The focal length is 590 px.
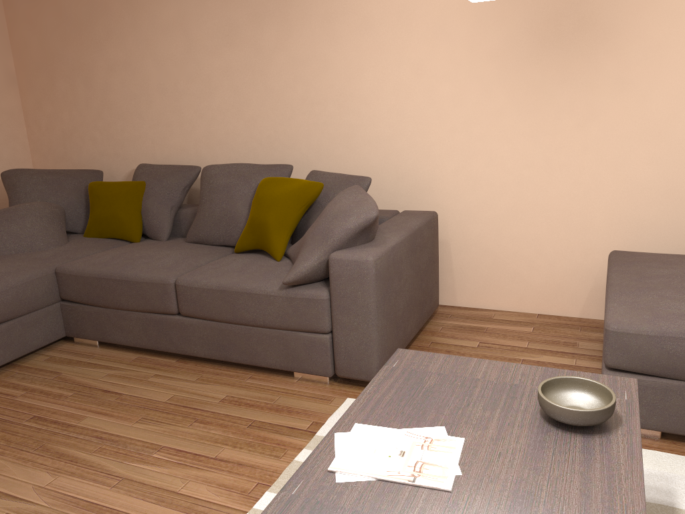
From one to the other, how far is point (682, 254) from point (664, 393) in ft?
4.19

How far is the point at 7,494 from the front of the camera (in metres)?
2.49

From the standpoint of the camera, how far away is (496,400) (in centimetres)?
192

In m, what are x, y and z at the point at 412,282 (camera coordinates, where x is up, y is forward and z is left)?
(-0.16, 3.59, -0.42)

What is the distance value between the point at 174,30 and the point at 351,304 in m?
3.02

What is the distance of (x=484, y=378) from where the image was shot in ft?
6.80

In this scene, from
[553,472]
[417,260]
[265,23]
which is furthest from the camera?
[265,23]

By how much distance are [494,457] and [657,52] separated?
2926mm

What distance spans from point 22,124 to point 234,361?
12.4 feet

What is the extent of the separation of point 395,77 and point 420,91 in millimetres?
206

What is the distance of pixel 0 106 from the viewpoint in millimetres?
5493

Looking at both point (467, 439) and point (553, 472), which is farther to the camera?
point (467, 439)

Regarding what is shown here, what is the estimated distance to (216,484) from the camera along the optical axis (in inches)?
97.8

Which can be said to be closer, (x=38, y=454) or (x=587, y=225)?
(x=38, y=454)

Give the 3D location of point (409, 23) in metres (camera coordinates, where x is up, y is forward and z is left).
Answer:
(1.58, 4.02, -0.45)

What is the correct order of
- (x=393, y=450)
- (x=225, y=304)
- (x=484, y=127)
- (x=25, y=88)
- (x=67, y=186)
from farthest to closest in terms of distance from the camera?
(x=25, y=88) → (x=67, y=186) → (x=484, y=127) → (x=225, y=304) → (x=393, y=450)

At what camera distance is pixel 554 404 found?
1.72 m

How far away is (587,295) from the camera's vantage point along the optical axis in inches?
157

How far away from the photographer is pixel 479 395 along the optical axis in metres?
1.96

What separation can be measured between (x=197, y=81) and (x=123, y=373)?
97.1 inches

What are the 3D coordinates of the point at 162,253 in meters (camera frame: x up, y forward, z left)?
(0.02, 4.02, 1.22)

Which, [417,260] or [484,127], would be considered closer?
[417,260]

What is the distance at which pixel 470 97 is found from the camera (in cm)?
398
